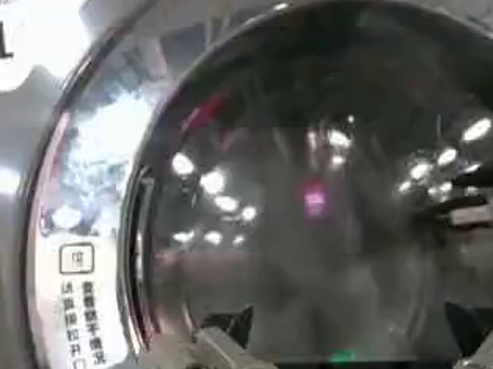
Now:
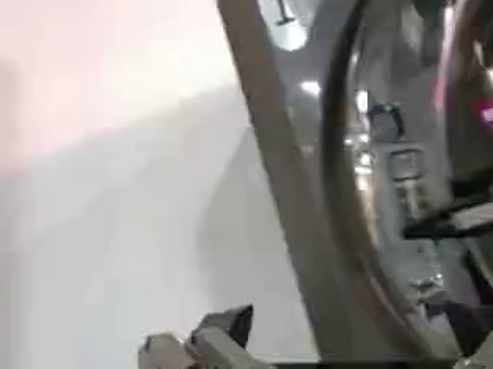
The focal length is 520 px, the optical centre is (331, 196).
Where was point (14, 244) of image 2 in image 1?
out of view
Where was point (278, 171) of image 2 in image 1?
out of view
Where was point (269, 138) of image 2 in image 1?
out of view
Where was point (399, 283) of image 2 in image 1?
out of view
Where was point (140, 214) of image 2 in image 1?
out of view
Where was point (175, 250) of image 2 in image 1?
out of view
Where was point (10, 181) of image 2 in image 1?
out of view
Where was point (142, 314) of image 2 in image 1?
out of view
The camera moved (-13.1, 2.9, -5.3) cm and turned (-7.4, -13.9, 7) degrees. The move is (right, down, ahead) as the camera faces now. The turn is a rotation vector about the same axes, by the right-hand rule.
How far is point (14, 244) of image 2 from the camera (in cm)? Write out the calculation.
Same point in image 1: out of view, so can't triangulate
Estimated depth ~ 53.0 cm
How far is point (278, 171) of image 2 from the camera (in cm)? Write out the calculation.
Same point in image 1: out of view, so can't triangulate
Estimated depth ~ 51.8 cm
